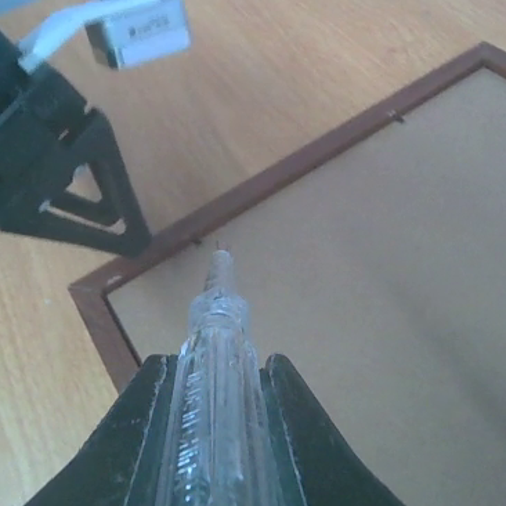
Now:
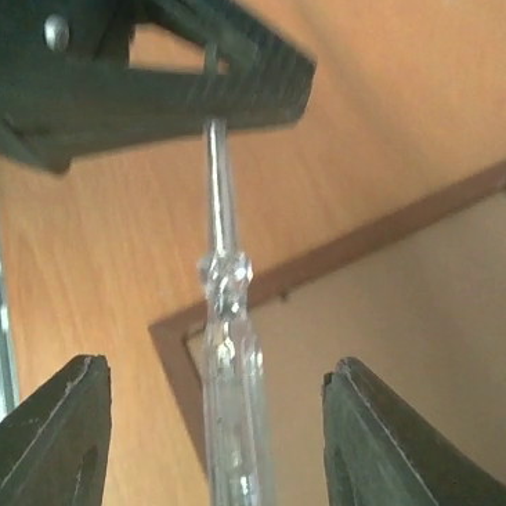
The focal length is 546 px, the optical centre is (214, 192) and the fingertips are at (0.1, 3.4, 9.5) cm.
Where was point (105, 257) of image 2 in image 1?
[33, 242]
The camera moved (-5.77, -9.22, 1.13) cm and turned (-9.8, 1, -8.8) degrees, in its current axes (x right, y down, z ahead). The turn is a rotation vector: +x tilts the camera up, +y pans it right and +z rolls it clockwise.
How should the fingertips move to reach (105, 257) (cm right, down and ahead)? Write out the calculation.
In image 1: (33, 242)
Lens distortion: small
Without the rotation = (33, 242) rotated by (9.8, -1, 8.8) degrees = (23, 119)
Parallax in y = 119 - 257 = -138 px
Pixels from centre = 119 - 192 = -73 px
Depth = (focal length * move down - pixels from centre * move ahead) / parallax = (546 * (-9.22) - (-73) * 1.13) / (-138) = (-5034.12 - (-82.49)) / (-138) = -4951.63 / (-138) = 35.9 cm
Right of the camera = (x - centre x) * depth / focal length = (105 - 214) * 35.9 / 546 = -7.2 cm
Down from the camera = (y - centre y) * depth / focal length = (257 - 192) * 35.9 / 546 = 4.3 cm
Offset = (right, down, depth) - fingertips = (-7.2, 4.3, 35.9) - (0.1, 3.4, 9.5) = (-7.3, 0.9, 26.4) cm
Would the fingertips close on that exact spot? no
